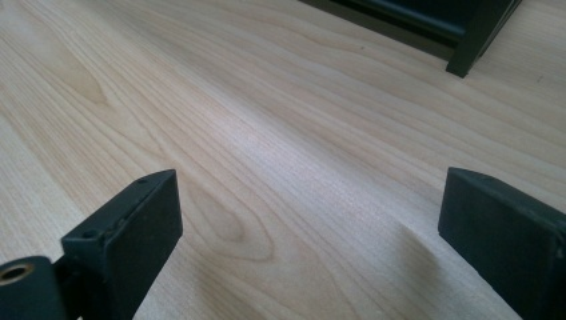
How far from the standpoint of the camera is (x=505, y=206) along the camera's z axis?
6.8 centimetres

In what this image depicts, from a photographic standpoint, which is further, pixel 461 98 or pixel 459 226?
pixel 461 98

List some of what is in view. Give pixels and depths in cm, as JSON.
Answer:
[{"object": "rack", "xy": [478, 40], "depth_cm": 13.4}]

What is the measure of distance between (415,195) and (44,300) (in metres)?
0.115

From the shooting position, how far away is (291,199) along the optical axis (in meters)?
0.116

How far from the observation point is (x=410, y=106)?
14.0 cm

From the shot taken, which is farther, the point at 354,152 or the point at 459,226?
the point at 354,152

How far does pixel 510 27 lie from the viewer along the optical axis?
0.555 feet

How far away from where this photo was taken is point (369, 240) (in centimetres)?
10.6

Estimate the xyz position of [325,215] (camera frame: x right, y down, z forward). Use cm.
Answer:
(1.7, 2.1, 11.2)

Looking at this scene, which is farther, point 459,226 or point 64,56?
point 64,56

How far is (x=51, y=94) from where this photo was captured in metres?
0.155

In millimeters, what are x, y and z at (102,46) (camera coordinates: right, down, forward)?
(-110, -71, 176)

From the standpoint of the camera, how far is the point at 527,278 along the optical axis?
6.3 cm

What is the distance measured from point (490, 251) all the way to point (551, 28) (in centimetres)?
17.1

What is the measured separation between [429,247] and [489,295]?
0.073ft

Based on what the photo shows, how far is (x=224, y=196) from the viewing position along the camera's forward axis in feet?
0.386

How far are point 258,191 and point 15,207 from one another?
0.332 ft
